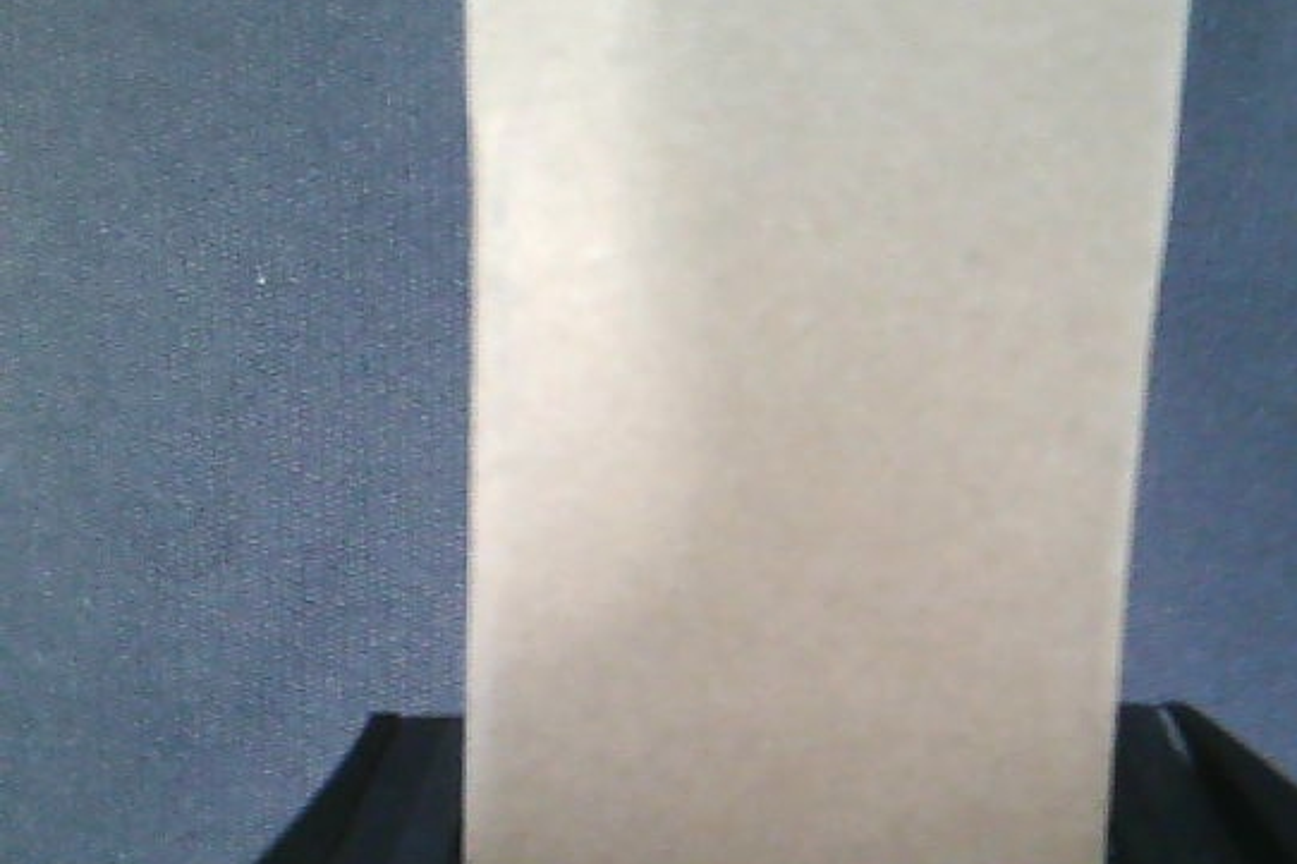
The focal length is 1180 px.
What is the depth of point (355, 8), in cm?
23.8
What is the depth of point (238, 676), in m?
0.261
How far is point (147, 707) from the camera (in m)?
0.264
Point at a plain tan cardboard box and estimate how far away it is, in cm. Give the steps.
Pixel: (821, 195)
Edges: (475, 506), (1129, 508)
Apparent span = √((1129 - 475)² + (508 - 506)²) = 654 px
Actual span ≈ 4.6 cm
Depth = focal length · actual span / apparent span = 1180 · 4.6 / 654 = 8.3 cm
